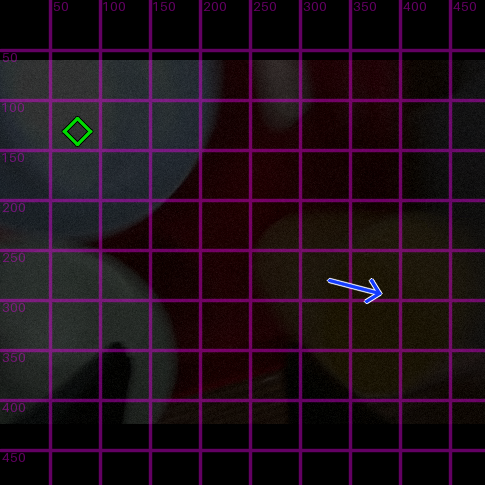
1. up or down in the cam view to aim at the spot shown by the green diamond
up
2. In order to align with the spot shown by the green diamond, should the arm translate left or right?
left
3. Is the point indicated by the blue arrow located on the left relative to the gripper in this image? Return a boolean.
false
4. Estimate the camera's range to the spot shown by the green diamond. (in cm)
16.2 centimetres
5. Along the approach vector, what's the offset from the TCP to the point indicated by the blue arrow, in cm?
5.5 centimetres
